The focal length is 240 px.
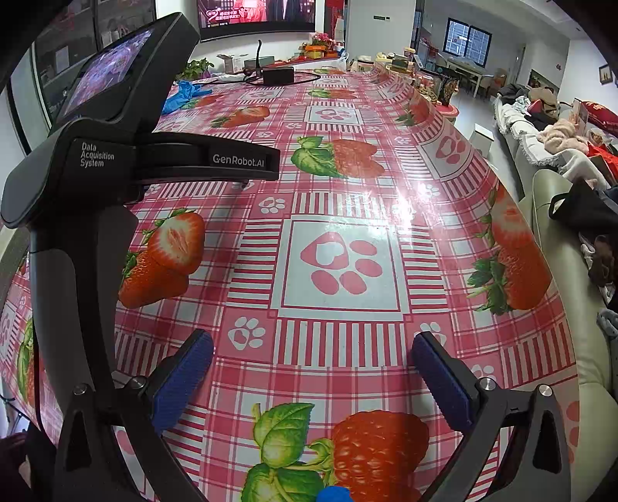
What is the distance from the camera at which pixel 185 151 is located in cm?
7.4

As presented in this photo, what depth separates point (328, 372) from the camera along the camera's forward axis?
0.331 feet

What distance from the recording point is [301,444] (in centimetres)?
8.1

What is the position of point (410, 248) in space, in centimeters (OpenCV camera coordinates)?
(6.2, -1.0, 14.0)

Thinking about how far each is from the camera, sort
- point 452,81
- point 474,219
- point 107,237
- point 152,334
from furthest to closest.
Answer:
point 452,81
point 474,219
point 152,334
point 107,237

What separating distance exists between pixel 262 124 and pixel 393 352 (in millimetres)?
275

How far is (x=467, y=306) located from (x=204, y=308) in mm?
148

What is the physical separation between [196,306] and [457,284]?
15.1 cm

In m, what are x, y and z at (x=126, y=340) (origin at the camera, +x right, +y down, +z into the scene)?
(-0.109, 0.045, 0.103)

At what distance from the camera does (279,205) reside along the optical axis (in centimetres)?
16.3

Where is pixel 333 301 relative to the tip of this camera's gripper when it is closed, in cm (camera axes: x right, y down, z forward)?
(1.0, -1.7, -0.7)

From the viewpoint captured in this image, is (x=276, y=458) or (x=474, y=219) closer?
(x=276, y=458)

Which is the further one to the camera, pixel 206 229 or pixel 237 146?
pixel 206 229

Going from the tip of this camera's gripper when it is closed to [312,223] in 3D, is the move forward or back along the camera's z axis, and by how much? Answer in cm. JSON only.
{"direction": "forward", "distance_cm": 2.4}

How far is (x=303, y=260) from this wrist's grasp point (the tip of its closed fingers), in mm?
40

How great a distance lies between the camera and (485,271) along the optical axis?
12.2cm

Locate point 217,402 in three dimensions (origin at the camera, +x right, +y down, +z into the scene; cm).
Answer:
(-4.3, 6.4, 9.0)

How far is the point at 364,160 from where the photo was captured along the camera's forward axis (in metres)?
0.198

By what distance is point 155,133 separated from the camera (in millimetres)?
61

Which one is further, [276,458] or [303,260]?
[303,260]

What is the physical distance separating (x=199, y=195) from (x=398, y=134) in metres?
0.219

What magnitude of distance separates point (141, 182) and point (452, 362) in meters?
0.131

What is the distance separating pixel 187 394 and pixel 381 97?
1.436 ft

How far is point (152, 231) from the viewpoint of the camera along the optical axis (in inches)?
5.92

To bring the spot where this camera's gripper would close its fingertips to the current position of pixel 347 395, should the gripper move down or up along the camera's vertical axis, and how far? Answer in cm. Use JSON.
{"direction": "down", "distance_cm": 2.2}

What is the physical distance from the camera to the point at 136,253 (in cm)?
13.8

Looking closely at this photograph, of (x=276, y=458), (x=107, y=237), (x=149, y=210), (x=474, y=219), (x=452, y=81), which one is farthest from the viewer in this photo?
(x=452, y=81)
